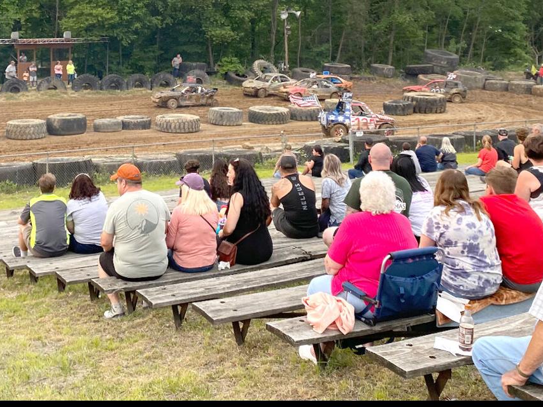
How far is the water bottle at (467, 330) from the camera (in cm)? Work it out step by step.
Opposite edges: (468, 303), (465, 351)
Actual span ≈ 30.9 cm
Apparent span = √((468 − 465)² + (351 − 303)²) = 48 px
Focal length ≈ 820 px
Depth = focal length × actual span ÷ apparent span = 820 × 30.9 ÷ 48 = 527.9 cm
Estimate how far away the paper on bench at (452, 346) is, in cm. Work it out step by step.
Opposite edges: (434, 342), (471, 351)
Actual span ≈ 25.5 cm
Apparent span = √((471 − 434)² + (351 − 342)²) = 38 px
Depth = focal length × actual span ÷ apparent span = 820 × 25.5 ÷ 38 = 550.3 cm
